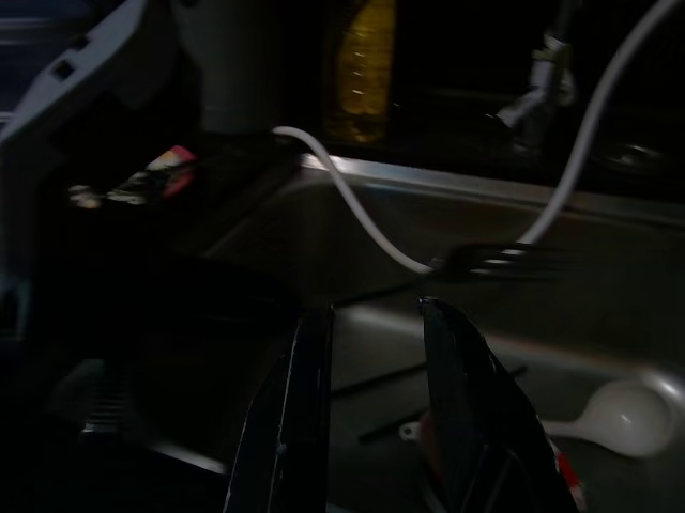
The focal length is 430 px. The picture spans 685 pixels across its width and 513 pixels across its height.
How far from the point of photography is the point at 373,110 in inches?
19.71

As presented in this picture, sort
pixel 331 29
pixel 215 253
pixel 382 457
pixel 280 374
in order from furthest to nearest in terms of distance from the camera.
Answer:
pixel 331 29 → pixel 382 457 → pixel 215 253 → pixel 280 374

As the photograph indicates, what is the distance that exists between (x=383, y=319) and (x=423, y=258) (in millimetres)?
96

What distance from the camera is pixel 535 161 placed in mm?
462

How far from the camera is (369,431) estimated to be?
0.442 meters

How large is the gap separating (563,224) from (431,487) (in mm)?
286

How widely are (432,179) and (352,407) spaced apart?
0.264m

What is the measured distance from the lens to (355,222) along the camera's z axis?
0.491 meters

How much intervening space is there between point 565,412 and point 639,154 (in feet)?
0.925

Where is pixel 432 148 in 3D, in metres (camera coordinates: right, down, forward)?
(0.107, -0.119, 0.500)

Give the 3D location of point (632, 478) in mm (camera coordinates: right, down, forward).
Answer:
(269, 210, 396)

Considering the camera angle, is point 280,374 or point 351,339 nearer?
point 280,374

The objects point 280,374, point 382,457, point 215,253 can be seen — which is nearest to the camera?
point 280,374

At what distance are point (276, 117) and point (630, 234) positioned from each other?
0.399 meters

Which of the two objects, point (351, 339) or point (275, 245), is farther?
point (351, 339)

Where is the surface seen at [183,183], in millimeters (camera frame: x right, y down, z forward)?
(-129, -55, 355)

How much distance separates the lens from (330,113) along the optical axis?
20.54 inches

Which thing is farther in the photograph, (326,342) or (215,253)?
(215,253)

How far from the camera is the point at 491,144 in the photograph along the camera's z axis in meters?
0.498

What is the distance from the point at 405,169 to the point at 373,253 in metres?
0.103

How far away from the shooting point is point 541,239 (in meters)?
0.451

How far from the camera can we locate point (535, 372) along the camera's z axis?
49.7 cm

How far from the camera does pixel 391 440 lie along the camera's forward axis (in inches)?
17.06
